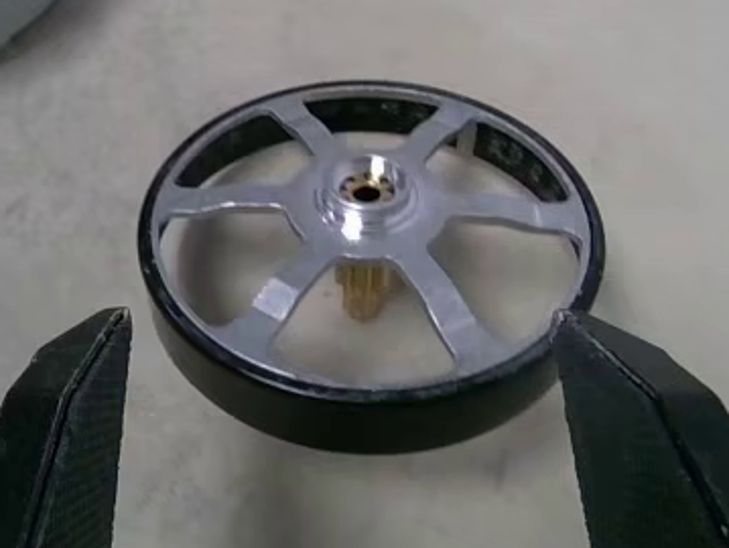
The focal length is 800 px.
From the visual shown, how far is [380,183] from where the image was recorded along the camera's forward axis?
0.147m

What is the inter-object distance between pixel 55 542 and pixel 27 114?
124 millimetres

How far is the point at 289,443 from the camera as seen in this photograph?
14.3 centimetres

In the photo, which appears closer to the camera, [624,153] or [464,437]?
[464,437]

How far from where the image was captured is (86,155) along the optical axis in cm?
16.5

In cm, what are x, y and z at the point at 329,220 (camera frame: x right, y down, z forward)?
(-0.6, -1.0, 14.3)

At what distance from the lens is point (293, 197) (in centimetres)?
14.7

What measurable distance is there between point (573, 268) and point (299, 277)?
0.191 ft

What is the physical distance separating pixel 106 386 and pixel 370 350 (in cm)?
6.9

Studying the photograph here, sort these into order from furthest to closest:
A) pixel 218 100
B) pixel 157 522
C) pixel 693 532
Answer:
pixel 218 100 > pixel 157 522 > pixel 693 532

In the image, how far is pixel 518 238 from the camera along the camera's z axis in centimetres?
16.5

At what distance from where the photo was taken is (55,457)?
2.84 inches

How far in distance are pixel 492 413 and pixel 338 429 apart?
0.025 metres

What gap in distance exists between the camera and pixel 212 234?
15.9cm

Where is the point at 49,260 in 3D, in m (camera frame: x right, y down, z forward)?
(-0.063, -0.003, 0.153)

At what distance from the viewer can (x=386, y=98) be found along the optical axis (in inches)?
6.51

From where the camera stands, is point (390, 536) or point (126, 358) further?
point (390, 536)

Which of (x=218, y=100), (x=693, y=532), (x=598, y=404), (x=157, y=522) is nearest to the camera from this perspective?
(x=693, y=532)

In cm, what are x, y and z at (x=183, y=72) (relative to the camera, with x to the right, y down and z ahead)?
(-4.1, -4.7, 17.8)

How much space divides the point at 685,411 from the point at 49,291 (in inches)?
4.50

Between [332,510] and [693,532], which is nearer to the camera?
[693,532]

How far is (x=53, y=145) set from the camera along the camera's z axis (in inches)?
6.49

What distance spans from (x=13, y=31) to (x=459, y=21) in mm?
105
